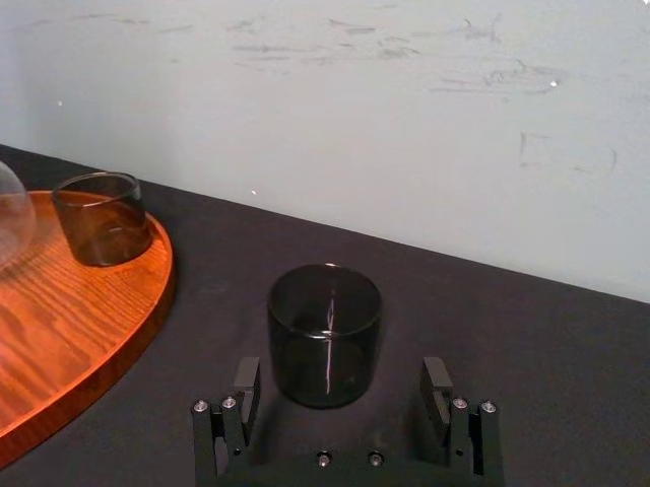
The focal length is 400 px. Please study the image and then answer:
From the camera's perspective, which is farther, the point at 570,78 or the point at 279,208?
the point at 279,208

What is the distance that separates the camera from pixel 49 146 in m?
0.580

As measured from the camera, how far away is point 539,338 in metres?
0.294

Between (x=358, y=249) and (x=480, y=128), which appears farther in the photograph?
(x=358, y=249)

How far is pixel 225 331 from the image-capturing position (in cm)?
29.0

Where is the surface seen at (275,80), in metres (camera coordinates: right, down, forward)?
(-0.050, -0.164, 0.385)

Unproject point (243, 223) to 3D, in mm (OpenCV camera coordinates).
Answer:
(-90, -28, 431)

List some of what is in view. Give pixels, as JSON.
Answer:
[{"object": "glass", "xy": [325, 335]}]

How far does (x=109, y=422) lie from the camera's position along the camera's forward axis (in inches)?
8.88

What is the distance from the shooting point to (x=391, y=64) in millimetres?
335

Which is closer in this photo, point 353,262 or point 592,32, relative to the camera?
point 592,32

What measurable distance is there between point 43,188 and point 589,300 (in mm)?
612

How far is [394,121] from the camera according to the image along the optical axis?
358mm

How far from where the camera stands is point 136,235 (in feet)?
1.149

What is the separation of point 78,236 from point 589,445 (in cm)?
38.8

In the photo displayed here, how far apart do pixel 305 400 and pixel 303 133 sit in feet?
0.866

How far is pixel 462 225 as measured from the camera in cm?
37.8

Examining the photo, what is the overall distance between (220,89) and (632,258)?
41.4 centimetres
